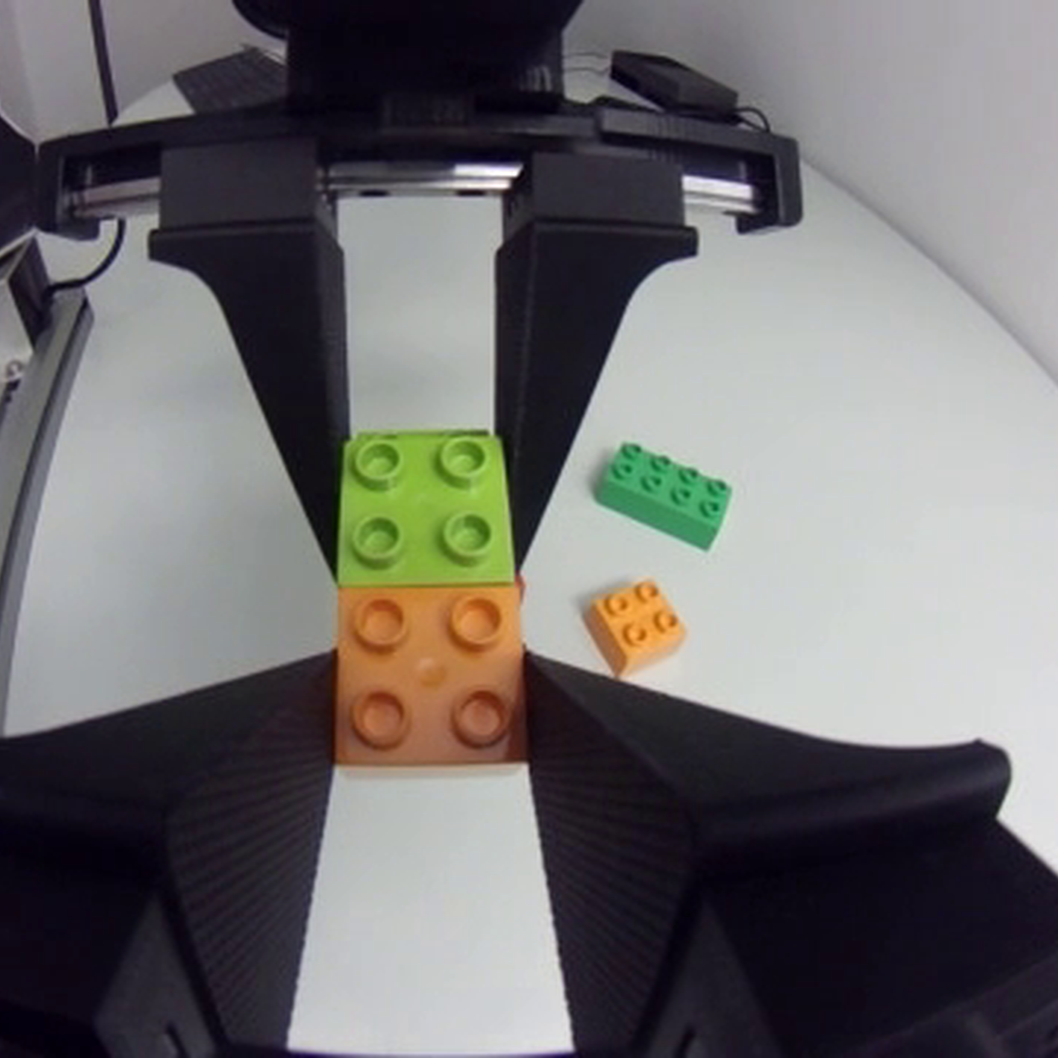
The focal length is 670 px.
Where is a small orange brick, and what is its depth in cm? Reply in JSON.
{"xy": [636, 621], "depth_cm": 26.9}
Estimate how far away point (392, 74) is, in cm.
9.8
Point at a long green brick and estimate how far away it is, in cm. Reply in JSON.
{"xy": [662, 492], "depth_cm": 31.8}
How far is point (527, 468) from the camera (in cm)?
12.9
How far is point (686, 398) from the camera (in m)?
0.398
